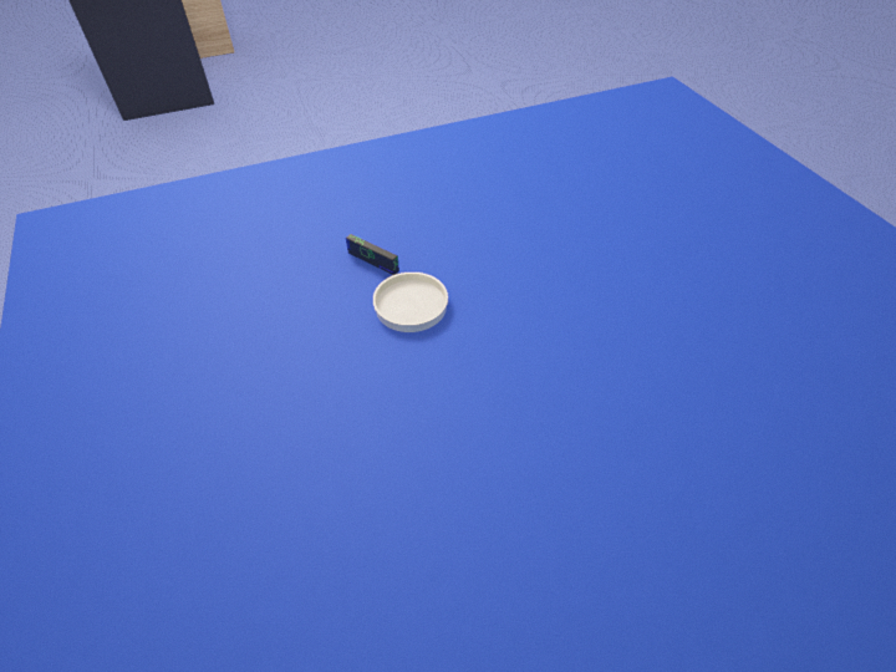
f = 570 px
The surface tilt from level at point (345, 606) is 0°.
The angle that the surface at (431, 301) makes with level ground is 0°.
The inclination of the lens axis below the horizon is 49°.
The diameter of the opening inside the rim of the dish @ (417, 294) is 8.3 cm.
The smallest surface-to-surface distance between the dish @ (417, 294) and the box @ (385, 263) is 1.2 cm.
